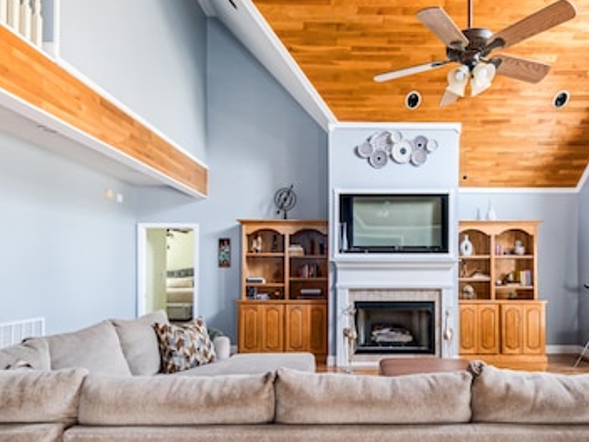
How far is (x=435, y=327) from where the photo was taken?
215 inches

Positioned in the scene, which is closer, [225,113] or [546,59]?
[546,59]

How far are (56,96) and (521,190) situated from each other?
18.8 ft

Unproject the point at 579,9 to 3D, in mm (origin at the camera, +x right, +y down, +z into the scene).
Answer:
(2983, -2189, 4604)

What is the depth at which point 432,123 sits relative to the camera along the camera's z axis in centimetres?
576

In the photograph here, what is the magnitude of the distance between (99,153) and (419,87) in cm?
354

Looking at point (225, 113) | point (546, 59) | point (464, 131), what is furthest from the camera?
point (225, 113)

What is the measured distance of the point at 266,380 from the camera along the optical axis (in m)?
1.42

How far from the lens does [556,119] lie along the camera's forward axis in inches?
217

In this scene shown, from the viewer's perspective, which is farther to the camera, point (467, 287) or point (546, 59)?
point (467, 287)

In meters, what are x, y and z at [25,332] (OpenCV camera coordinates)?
(-2.30, 1.00, 4.24)

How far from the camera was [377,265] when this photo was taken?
562cm

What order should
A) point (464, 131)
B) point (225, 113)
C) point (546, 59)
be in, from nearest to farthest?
point (546, 59) < point (464, 131) < point (225, 113)

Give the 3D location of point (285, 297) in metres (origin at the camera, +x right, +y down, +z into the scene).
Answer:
(-0.09, 1.07, 6.26)

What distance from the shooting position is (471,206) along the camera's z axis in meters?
6.46

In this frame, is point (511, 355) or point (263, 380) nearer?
point (263, 380)

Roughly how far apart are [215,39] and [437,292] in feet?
15.9

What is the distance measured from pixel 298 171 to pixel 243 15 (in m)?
2.09

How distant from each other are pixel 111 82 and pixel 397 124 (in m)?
3.25

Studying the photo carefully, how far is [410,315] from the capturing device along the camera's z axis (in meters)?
5.78

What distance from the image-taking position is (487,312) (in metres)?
5.62

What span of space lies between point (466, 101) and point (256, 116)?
117 inches

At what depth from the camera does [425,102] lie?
562 centimetres
